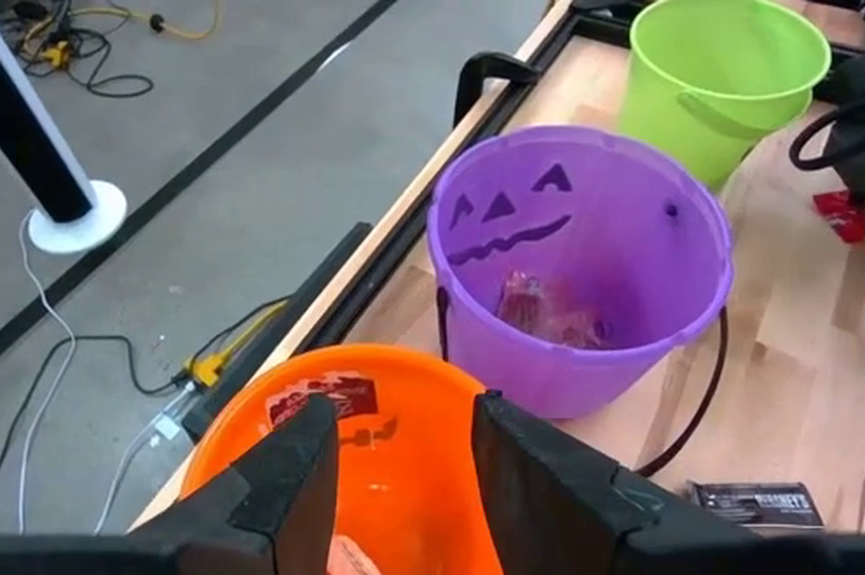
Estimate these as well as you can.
The gripper's remaining advance to be level with the orange bucket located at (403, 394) is 18.4 centimeters.
